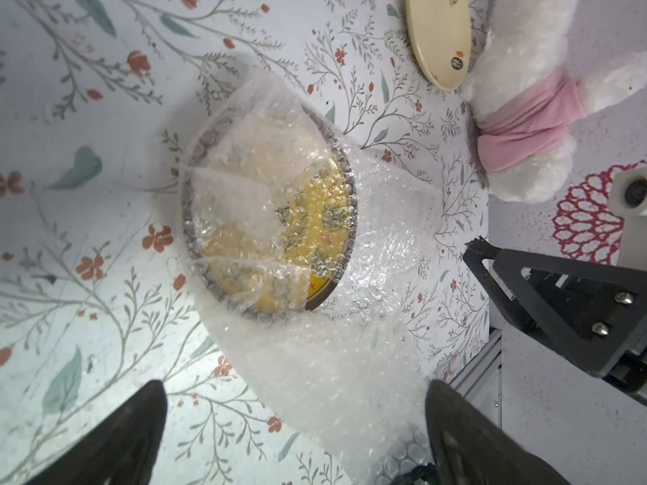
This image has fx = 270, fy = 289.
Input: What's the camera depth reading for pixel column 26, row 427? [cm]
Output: about 11.8 cm
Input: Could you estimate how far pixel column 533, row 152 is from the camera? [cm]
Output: about 39.0 cm
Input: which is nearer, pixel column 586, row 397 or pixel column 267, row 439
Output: pixel column 267, row 439
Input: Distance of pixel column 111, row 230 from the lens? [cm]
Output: about 13.6 cm
